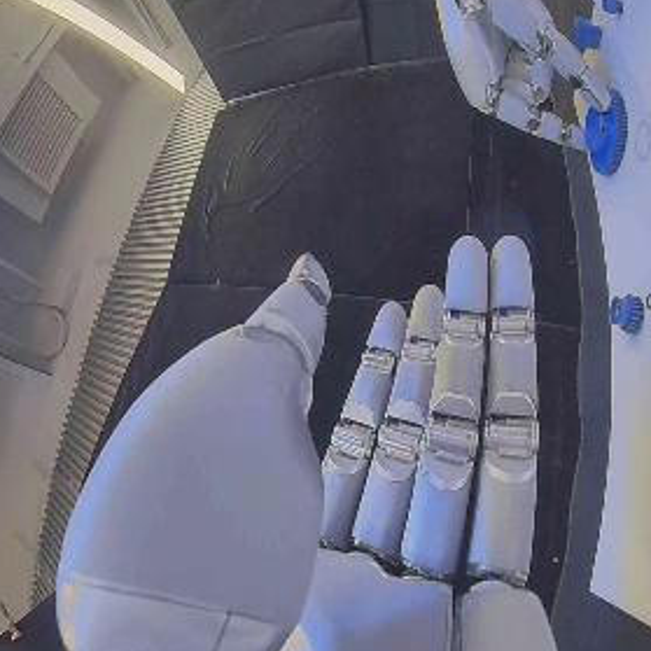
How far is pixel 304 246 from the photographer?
909 millimetres

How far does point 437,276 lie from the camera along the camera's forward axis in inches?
29.54

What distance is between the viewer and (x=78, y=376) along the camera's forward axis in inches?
49.02

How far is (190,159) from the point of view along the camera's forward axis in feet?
4.49

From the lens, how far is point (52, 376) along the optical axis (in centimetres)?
133.5

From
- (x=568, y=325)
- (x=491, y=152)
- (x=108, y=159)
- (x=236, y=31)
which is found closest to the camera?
(x=568, y=325)

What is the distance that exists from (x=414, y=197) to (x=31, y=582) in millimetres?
2265

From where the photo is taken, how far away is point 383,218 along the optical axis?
33.93 inches

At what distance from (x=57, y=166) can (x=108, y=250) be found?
91.8 cm

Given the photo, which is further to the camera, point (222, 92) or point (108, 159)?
point (108, 159)

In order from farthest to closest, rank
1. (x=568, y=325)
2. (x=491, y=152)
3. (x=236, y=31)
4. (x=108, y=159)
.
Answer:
(x=108, y=159) → (x=236, y=31) → (x=491, y=152) → (x=568, y=325)

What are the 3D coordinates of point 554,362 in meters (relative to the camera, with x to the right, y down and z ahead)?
(0.527, 0.055, 0.624)

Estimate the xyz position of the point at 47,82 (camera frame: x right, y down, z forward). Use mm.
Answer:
(-1863, -1450, 1435)

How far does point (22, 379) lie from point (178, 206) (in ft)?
4.24

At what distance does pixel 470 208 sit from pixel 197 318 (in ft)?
2.84

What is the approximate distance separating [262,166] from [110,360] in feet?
3.06

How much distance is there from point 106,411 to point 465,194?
1454 mm

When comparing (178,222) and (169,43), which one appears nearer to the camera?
(178,222)

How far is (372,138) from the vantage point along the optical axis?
973 millimetres

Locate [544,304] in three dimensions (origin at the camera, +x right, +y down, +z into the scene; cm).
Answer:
(51.9, -5.0, 65.5)

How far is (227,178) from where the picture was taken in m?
1.14

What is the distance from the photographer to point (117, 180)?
1.64 meters

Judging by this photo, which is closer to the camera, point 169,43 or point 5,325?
point 5,325
